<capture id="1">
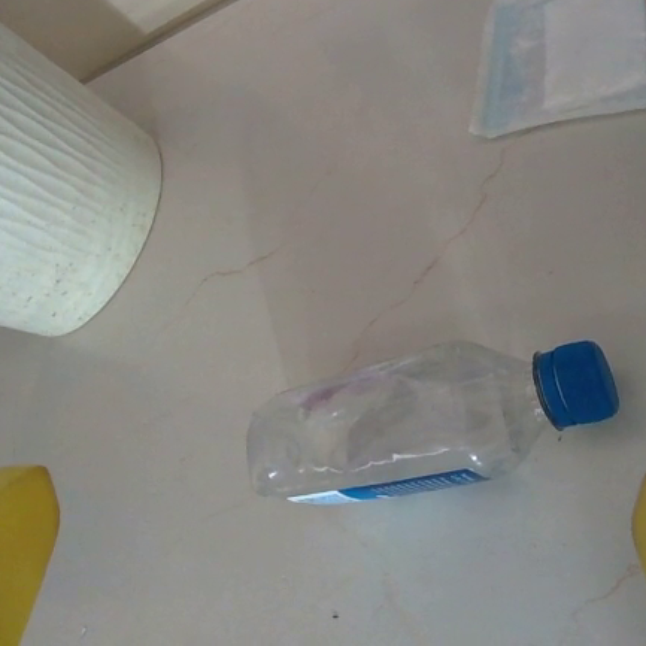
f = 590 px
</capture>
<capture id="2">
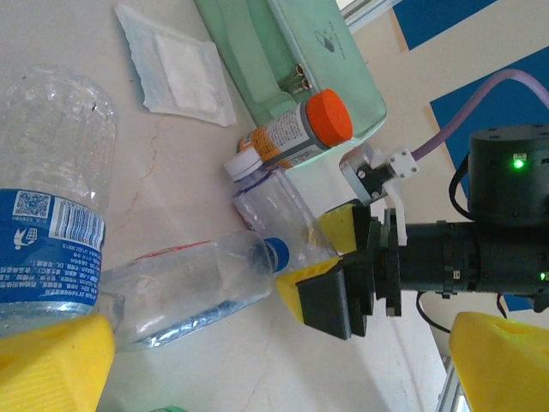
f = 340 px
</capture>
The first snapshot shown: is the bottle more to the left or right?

right

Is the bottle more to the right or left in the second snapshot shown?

left

